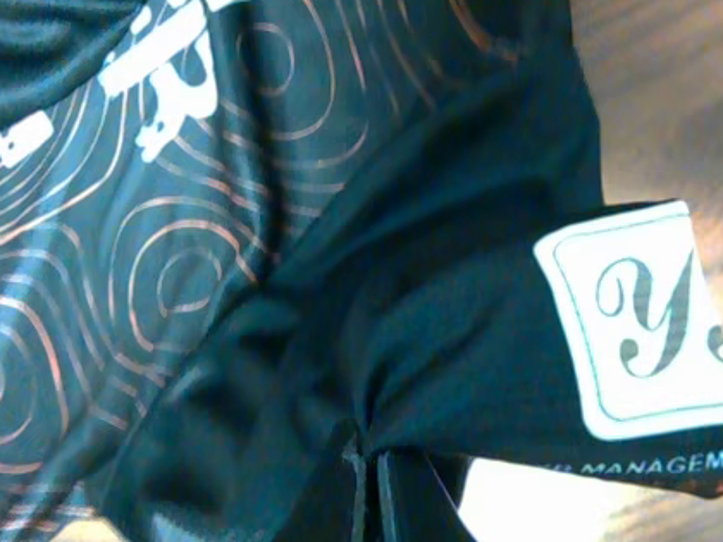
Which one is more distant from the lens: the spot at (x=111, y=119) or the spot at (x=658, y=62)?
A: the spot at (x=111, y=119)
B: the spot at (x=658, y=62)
A
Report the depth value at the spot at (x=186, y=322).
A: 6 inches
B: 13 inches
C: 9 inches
C
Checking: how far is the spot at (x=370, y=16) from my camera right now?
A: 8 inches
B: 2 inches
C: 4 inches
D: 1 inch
A
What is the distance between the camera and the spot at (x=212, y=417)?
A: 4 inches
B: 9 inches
B
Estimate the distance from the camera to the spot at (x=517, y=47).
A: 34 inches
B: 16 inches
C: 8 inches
C
